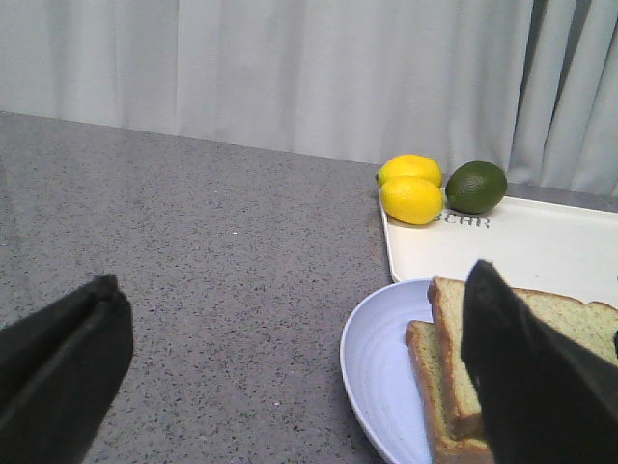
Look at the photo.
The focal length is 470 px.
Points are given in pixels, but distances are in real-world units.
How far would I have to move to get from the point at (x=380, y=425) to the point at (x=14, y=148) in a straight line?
58.0 cm
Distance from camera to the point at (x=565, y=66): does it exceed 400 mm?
Yes
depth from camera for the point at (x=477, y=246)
54.0 cm
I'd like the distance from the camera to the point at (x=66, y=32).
67.9 cm
